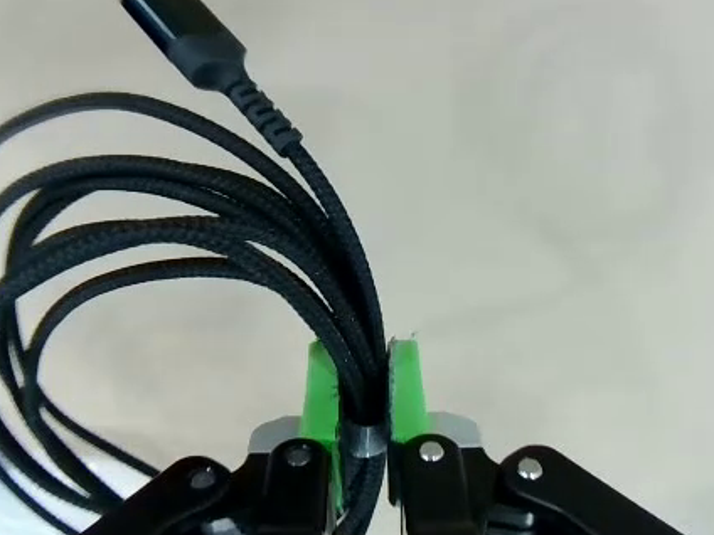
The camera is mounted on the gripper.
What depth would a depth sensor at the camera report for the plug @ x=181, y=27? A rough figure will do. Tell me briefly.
That's 115 mm.
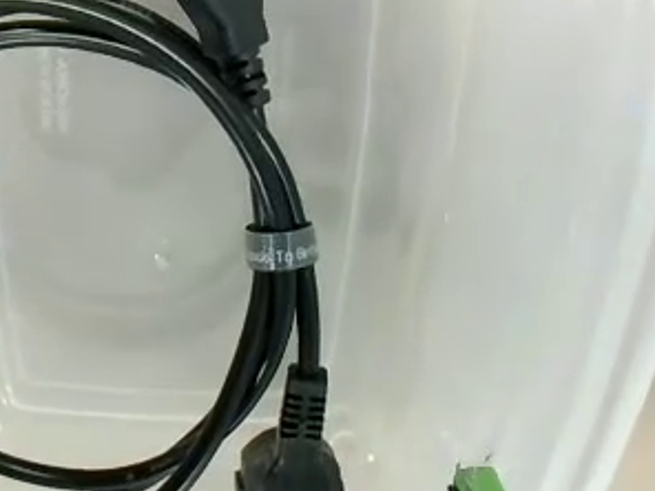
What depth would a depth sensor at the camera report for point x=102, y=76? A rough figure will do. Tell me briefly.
That's 227 mm.
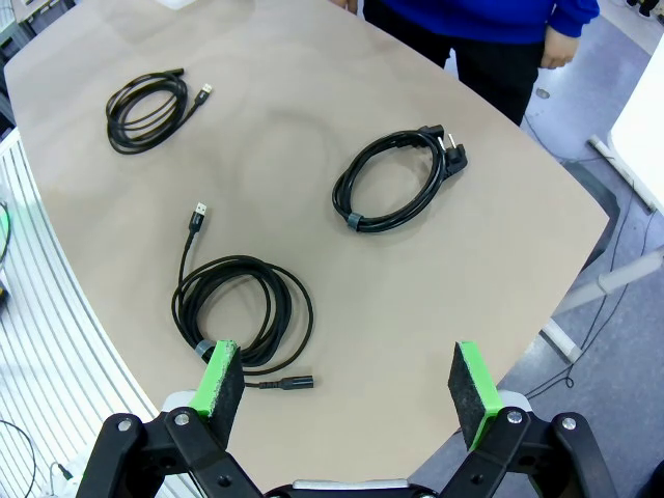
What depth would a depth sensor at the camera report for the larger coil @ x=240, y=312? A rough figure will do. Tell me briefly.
That's 400 mm.
